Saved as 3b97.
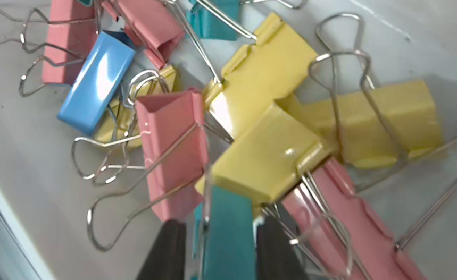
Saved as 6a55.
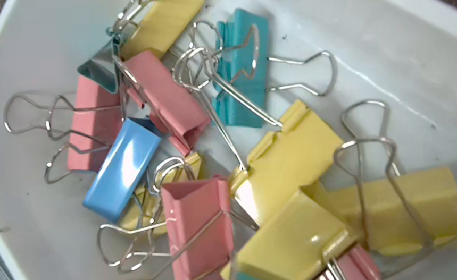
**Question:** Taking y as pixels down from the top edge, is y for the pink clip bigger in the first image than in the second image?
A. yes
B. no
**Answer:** B

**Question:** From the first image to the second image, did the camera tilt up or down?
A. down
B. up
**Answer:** B

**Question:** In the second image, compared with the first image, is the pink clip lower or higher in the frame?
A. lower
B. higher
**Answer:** A

